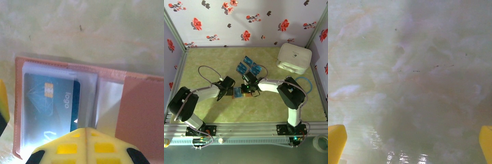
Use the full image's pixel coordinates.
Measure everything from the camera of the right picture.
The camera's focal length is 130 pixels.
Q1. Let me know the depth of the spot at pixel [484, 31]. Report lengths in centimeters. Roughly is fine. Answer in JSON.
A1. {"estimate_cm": 10}

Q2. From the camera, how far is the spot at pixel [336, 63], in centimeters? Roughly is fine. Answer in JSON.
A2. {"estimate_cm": 12}

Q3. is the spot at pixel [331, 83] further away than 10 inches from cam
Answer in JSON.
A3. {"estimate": false}

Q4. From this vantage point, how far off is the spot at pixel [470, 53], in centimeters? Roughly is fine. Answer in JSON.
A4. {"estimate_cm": 10}

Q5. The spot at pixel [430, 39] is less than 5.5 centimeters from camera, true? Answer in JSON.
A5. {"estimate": false}

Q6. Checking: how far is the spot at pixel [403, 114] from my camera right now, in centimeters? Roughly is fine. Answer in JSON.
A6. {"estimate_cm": 11}

